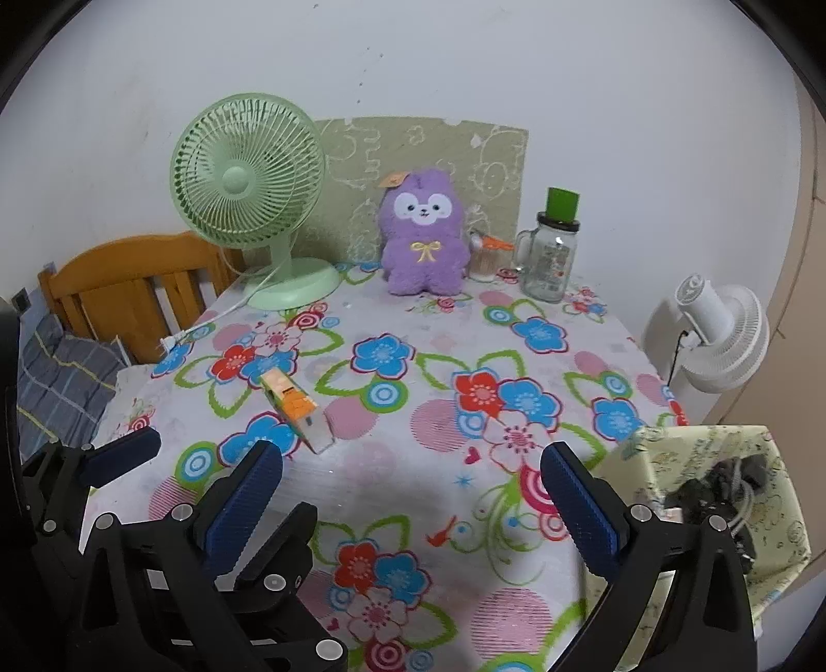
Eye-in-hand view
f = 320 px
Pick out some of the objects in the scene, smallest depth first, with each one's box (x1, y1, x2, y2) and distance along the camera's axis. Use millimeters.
small orange white box: [261, 368, 335, 454], 235 mm
green electric fan: [171, 93, 340, 310], 294 mm
glass mason jar mug: [514, 212, 580, 303], 455 mm
purple plush toy: [378, 168, 470, 295], 458 mm

